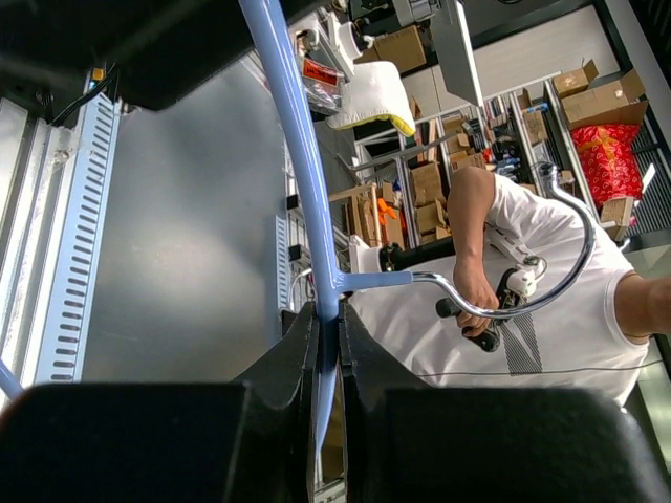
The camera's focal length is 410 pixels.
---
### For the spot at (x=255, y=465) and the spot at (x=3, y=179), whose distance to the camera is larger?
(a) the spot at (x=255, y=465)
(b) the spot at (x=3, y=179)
(b) the spot at (x=3, y=179)

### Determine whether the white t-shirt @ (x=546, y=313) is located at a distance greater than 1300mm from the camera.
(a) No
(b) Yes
(a) No

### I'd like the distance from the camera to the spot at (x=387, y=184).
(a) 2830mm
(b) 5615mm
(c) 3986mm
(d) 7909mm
(c) 3986mm

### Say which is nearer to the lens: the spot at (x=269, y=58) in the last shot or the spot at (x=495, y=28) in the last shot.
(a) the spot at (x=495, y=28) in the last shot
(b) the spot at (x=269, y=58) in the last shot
(b) the spot at (x=269, y=58) in the last shot

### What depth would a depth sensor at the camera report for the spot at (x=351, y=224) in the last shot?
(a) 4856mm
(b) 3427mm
(b) 3427mm

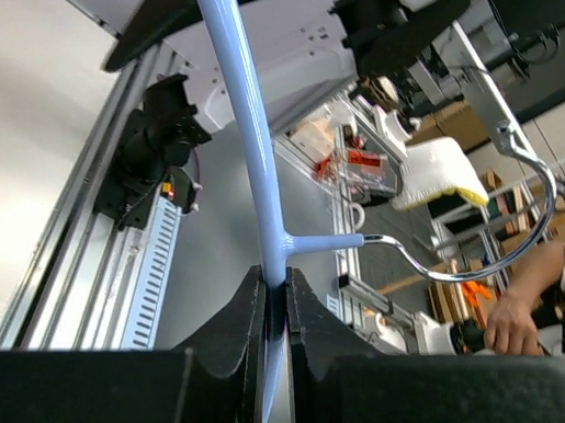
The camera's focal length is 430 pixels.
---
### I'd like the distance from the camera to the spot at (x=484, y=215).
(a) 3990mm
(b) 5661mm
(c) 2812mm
(a) 3990mm

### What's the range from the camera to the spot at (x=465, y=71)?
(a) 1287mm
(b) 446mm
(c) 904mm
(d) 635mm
(c) 904mm

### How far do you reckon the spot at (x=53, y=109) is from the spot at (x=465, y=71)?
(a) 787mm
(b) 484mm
(a) 787mm

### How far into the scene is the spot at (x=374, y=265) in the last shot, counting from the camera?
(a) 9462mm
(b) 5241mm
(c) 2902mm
(c) 2902mm

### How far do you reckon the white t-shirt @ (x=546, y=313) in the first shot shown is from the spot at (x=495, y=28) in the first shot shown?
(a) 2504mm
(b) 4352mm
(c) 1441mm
(b) 4352mm

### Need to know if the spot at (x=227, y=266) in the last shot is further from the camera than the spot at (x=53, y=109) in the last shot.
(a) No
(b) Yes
(b) Yes

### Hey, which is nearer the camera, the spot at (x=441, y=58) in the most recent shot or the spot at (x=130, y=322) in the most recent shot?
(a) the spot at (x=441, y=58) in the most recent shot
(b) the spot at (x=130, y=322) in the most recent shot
(b) the spot at (x=130, y=322) in the most recent shot

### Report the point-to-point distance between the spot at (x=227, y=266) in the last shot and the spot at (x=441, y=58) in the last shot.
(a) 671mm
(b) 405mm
(a) 671mm

